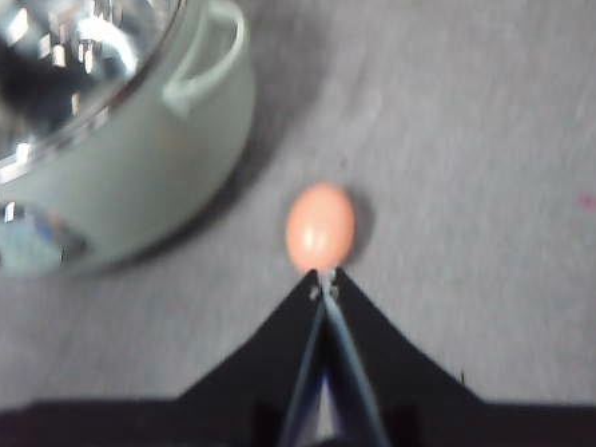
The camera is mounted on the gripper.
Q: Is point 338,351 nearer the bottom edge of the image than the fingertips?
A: yes
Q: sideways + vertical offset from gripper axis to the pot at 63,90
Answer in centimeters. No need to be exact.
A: left: 21 cm; down: 5 cm
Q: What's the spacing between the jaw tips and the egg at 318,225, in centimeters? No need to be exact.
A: 23 cm
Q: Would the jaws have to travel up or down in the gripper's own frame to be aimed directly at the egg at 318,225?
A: down
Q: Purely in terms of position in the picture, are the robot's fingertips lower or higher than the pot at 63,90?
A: lower
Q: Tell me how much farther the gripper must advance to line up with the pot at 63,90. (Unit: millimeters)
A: 368 mm
